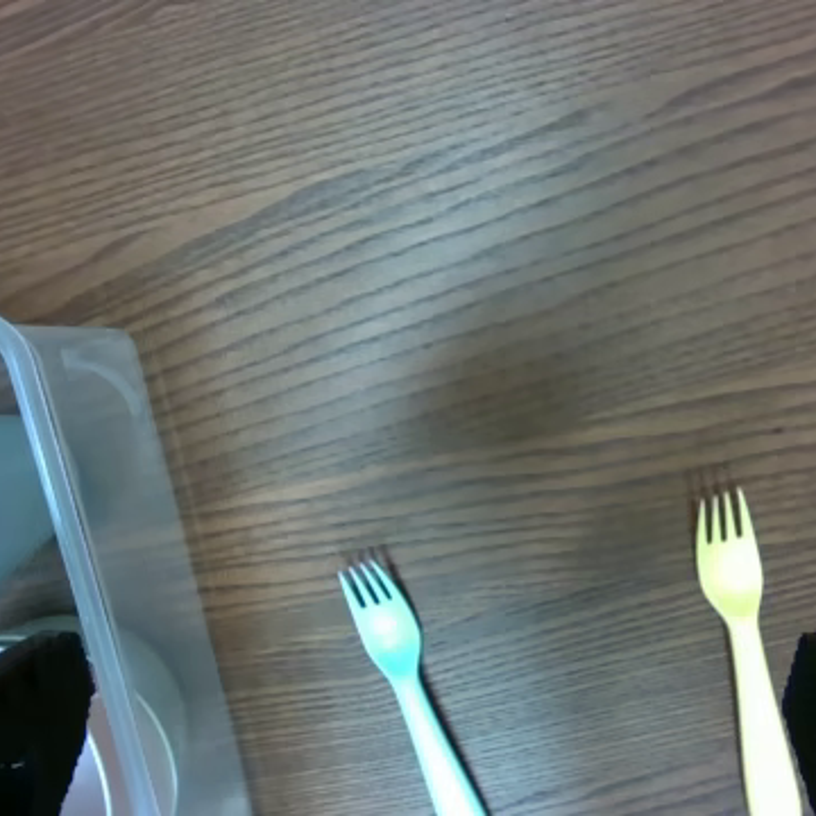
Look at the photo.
- distance camera to the pale green fork seen at 728,554 (millimeters): 302
- the pale green fork seen at 728,554 L/R: right
